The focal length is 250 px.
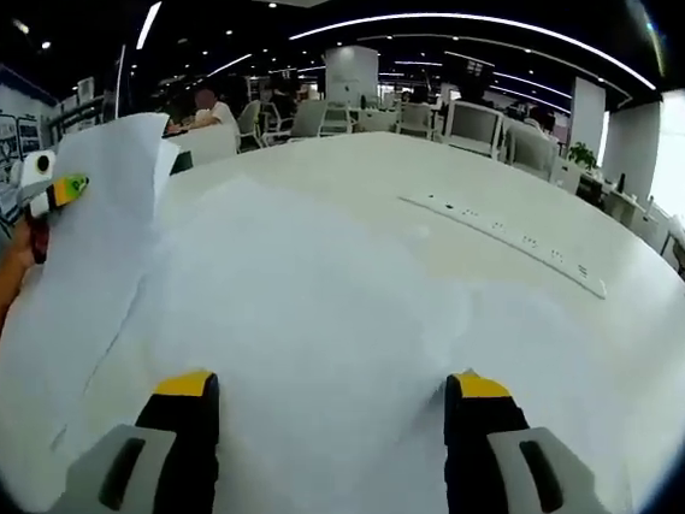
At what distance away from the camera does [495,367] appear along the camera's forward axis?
0.12 metres

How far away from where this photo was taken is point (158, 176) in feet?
0.53

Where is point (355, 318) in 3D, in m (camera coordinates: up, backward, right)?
(-0.038, -0.155, 0.008)

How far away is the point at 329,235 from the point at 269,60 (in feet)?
20.17

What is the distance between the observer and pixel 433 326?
0.15 metres

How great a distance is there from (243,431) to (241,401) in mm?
17

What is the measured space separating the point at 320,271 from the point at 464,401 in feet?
0.45

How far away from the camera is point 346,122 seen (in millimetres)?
3006

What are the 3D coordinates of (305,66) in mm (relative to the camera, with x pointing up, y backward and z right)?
(4341, -4531, -788)

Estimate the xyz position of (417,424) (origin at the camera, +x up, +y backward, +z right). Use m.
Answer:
(-0.079, -0.097, 0.036)

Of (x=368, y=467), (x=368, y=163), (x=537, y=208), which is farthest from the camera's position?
(x=368, y=163)

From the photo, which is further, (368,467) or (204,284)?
(204,284)

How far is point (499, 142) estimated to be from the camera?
169.5cm

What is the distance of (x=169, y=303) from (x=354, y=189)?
26.8cm

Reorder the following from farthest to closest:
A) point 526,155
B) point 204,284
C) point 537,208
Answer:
point 526,155 > point 537,208 > point 204,284

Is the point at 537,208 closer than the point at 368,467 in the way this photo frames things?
No

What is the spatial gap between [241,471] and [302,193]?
311 millimetres

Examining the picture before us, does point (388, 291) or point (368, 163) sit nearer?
point (388, 291)

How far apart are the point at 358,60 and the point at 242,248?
639.8cm

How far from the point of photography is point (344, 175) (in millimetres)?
397

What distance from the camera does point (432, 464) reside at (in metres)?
0.08

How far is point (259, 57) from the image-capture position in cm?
420.3

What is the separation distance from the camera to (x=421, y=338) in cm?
14.1
